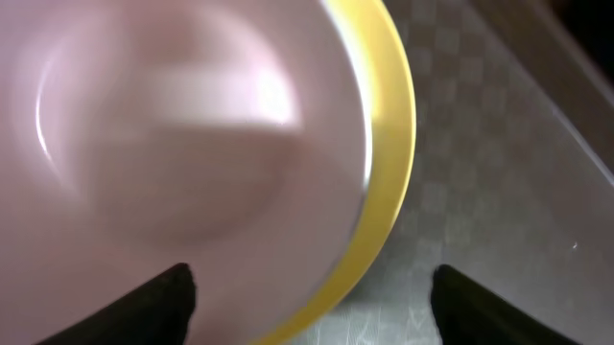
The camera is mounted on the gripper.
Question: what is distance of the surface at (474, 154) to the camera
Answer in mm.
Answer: ~143 millimetres

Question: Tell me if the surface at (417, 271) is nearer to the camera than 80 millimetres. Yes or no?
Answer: no

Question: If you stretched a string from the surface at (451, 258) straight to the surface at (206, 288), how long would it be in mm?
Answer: ~106 millimetres

